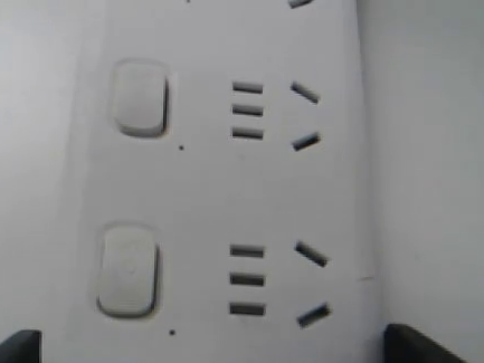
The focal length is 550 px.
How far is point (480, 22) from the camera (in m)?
0.19
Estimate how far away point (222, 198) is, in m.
0.12
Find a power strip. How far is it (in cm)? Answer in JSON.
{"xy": [225, 198], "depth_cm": 12.3}
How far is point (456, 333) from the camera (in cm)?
15.1
